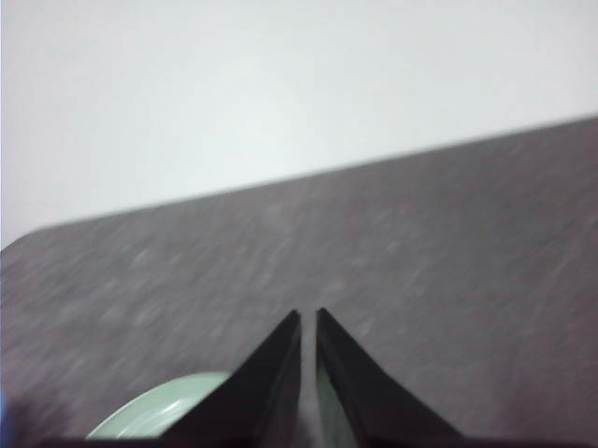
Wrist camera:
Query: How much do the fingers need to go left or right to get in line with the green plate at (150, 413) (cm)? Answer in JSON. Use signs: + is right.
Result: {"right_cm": -14}
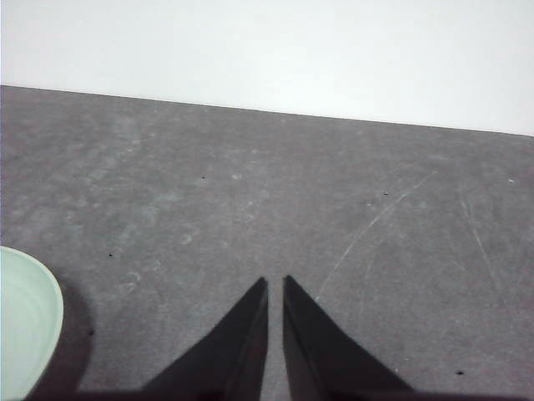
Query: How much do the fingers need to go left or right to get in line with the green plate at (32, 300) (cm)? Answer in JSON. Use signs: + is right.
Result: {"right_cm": -17}
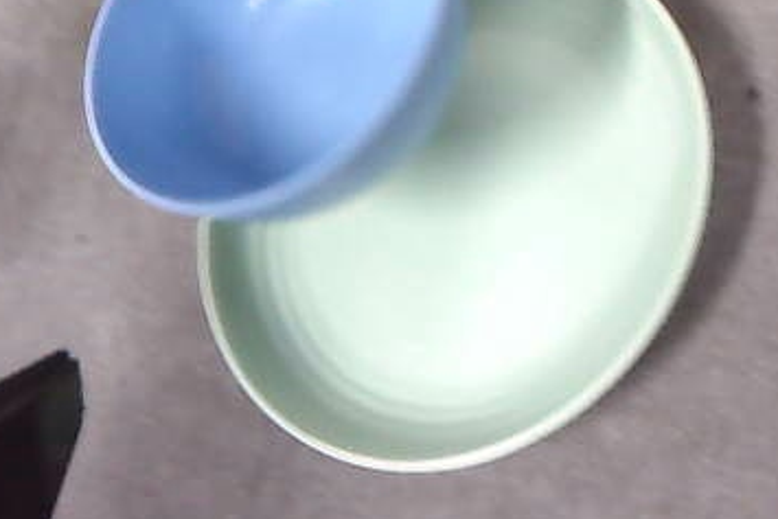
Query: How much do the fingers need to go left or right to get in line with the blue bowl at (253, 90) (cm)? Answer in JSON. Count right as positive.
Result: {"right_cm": -7}
